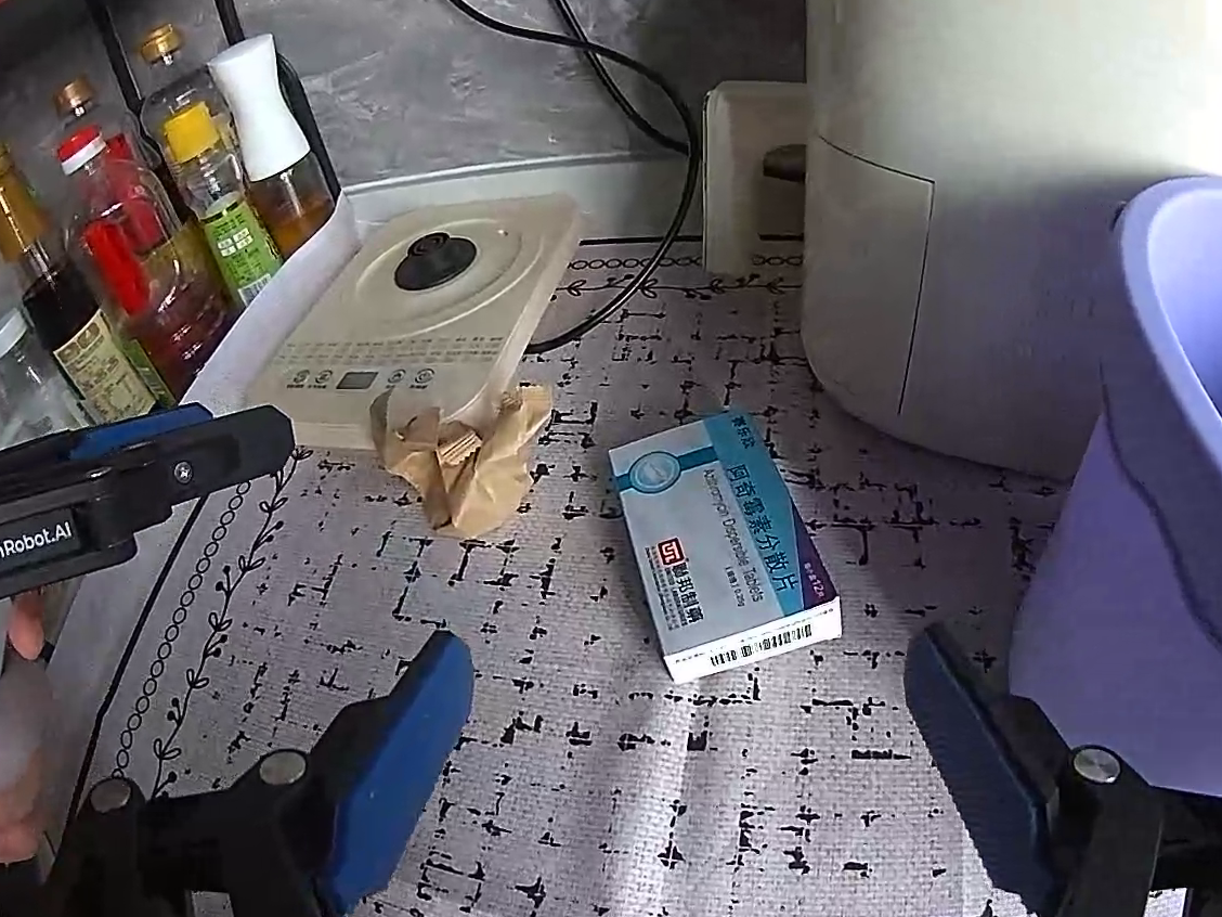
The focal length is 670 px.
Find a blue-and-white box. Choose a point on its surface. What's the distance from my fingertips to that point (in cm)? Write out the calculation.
Where the fingertips would meet: pixel (690, 637), depth ≈ 12.9 cm
Blue-and-white box: pixel (737, 583), depth ≈ 23.0 cm
Ahead = object depth - fingertip depth = 23.0 - 12.9 = 10.1 cm
Right of the fingertips ≈ 1.7 cm
Down from the fingertips ≈ 0.9 cm
Straight-line distance = √(ahead² + right² + down²) = √(10.1² + 1.7² + 0.9²) = 10.3 cm
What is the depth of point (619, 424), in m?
0.325
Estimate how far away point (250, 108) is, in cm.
33.8
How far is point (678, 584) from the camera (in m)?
0.234
